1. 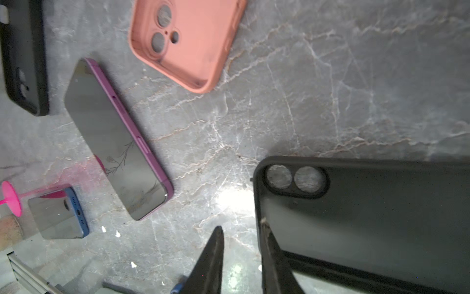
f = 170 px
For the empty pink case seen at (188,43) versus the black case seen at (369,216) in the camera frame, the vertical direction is up.
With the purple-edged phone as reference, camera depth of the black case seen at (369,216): closer.
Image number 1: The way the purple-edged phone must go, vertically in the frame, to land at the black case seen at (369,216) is down.
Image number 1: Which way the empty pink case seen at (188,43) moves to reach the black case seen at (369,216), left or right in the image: right.
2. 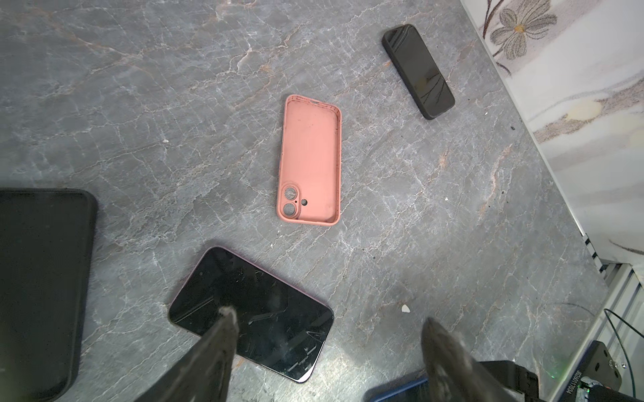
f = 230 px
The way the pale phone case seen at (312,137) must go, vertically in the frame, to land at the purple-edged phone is down.
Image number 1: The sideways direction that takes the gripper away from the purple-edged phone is right.
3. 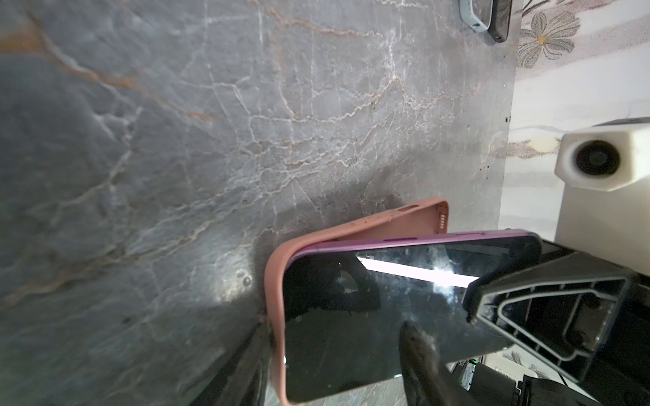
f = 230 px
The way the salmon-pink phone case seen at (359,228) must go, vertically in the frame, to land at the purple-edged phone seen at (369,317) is down.
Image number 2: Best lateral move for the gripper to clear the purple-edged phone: right.
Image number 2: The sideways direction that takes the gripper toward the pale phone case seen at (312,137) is left.
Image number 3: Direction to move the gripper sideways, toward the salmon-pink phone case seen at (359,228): right.
